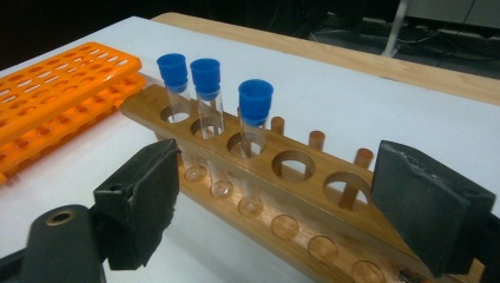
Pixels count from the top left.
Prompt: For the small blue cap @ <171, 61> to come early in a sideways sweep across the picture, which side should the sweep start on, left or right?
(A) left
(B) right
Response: (A) left

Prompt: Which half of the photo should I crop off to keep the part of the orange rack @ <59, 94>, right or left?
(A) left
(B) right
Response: (B) right

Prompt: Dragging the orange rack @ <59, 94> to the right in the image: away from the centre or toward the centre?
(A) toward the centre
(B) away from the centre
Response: (A) toward the centre

